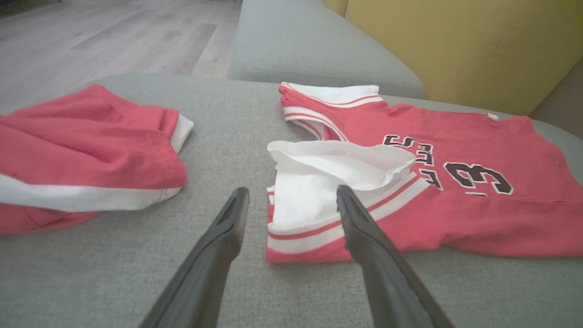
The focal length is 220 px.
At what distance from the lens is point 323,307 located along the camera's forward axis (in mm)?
146

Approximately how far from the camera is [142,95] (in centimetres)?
29.6

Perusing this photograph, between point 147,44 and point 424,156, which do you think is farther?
point 147,44

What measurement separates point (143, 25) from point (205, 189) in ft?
7.165

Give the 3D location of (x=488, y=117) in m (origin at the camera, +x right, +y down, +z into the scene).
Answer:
(0.327, -0.093, 0.355)

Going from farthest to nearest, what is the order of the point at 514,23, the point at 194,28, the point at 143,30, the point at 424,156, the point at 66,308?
the point at 194,28, the point at 143,30, the point at 514,23, the point at 424,156, the point at 66,308

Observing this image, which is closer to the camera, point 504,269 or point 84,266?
point 84,266

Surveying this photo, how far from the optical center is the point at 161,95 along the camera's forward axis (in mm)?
301

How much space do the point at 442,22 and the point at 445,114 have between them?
0.496 meters

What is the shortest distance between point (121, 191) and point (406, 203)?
0.694 feet

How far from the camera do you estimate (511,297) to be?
0.168 m

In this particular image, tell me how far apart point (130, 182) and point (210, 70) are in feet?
4.274

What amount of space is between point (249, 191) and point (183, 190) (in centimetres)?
5.5

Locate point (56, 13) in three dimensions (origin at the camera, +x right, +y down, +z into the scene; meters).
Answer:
(-1.900, -1.299, 1.638)

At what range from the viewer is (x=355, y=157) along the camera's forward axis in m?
0.195

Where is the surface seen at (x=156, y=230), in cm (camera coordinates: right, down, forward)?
(-10.0, 4.2, 16.2)

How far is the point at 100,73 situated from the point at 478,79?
152.5 cm

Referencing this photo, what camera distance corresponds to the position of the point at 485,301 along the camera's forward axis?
0.536 ft

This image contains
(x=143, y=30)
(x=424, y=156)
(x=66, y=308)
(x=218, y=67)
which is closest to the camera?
(x=66, y=308)

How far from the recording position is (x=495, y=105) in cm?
59.3

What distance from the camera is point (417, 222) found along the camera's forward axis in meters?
0.173

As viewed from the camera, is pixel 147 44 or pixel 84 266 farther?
pixel 147 44

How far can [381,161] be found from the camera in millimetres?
192
